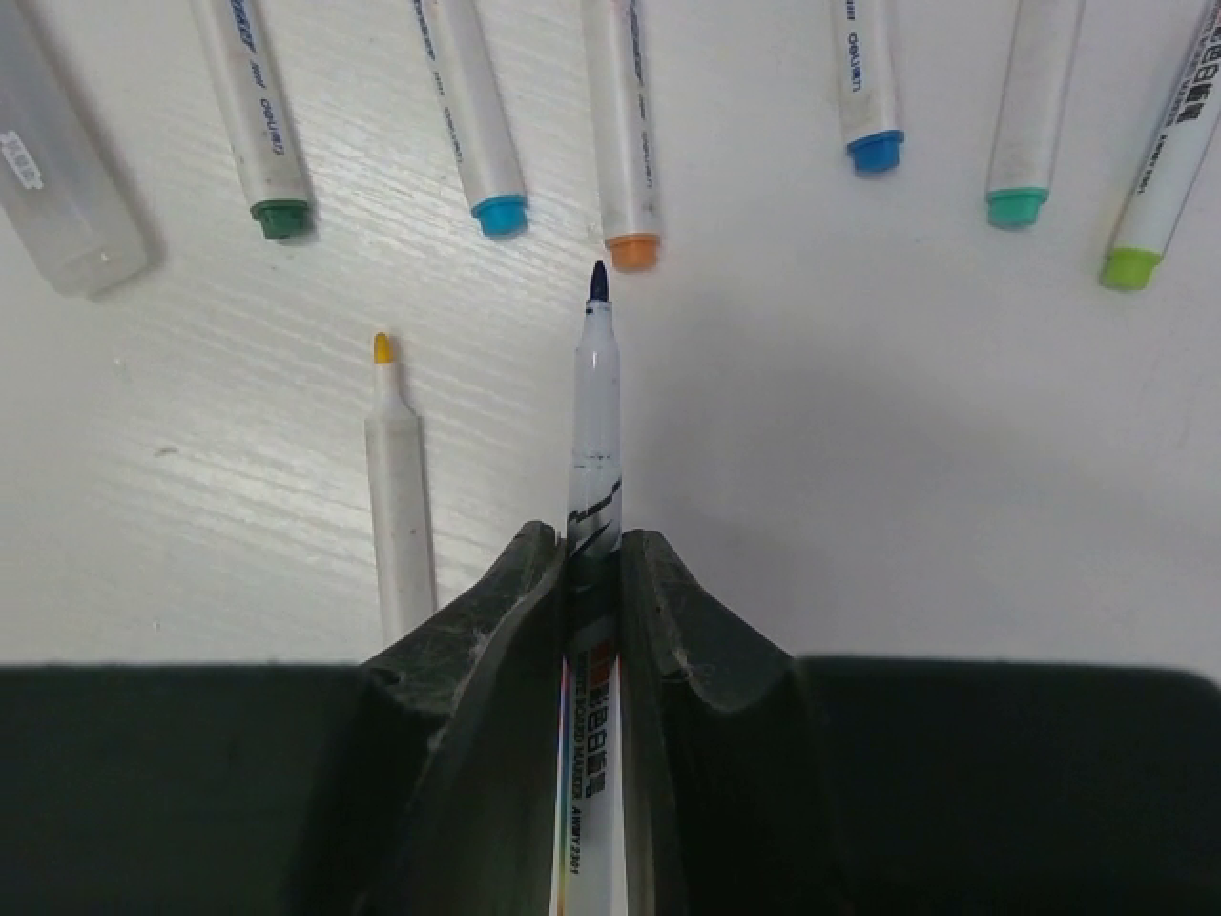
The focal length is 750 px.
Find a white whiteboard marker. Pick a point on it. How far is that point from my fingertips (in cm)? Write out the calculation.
Where the fingertips would meet: pixel (593, 546), depth ≈ 14.9 cm
White whiteboard marker: pixel (260, 138), depth ≈ 16.5 cm
Ahead = object depth - fingertip depth = 16.5 - 14.9 = 1.6 cm
Right of the fingertips ≈ -7.4 cm
Down from the fingertips ≈ -8.9 cm
Distance = √(ahead² + right² + down²) = √(1.6² + (-7.4)² + (-8.9)²) = 11.7 cm
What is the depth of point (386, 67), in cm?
17.1
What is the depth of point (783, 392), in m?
0.184
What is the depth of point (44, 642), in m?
0.193
